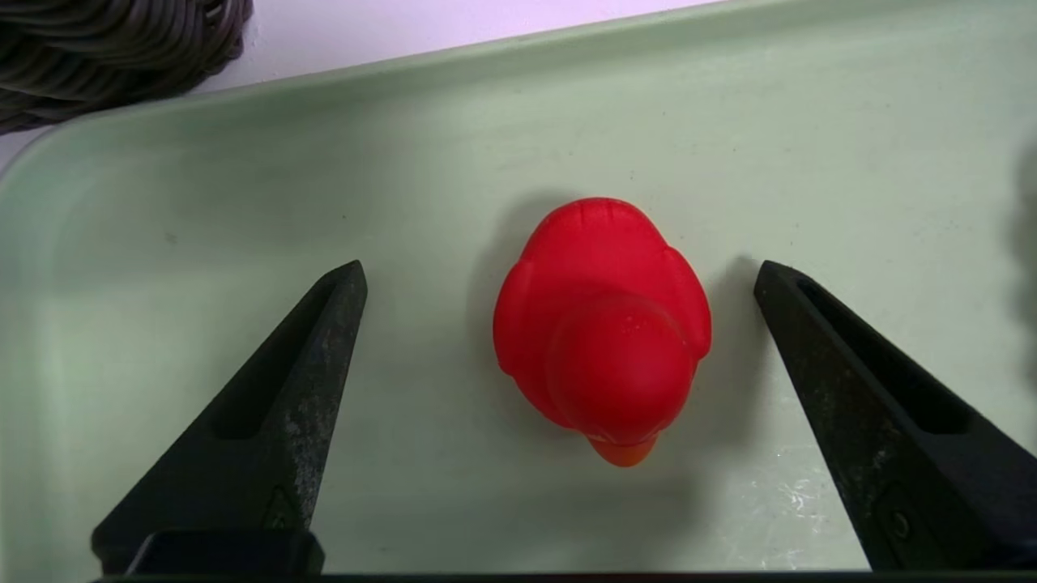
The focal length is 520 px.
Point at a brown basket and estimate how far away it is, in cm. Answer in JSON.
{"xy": [95, 53], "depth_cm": 10.0}
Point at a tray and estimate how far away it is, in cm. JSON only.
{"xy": [808, 128], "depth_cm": 13.0}
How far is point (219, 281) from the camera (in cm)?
13.2
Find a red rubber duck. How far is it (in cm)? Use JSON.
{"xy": [603, 333], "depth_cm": 8.9}
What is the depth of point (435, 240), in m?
0.131
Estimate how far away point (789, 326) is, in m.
0.106
